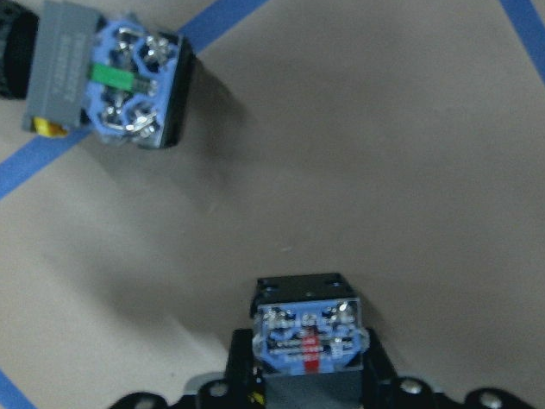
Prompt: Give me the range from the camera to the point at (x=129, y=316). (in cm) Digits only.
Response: 15.6

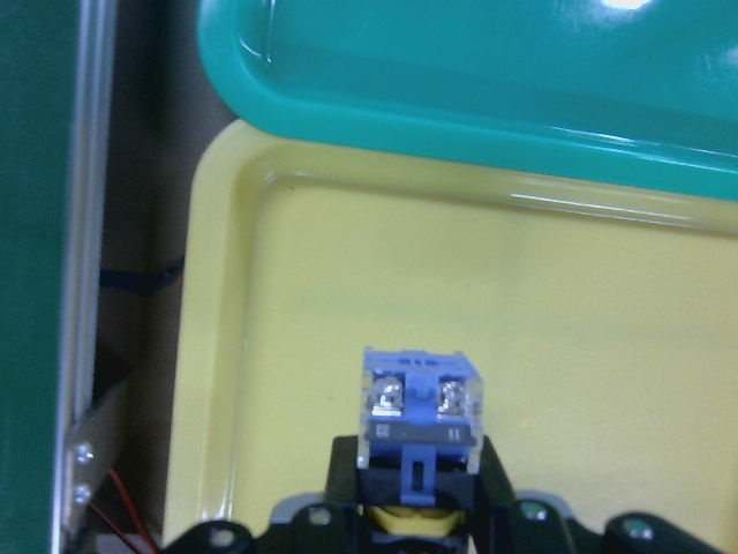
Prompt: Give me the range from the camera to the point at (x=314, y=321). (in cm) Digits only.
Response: 24.4

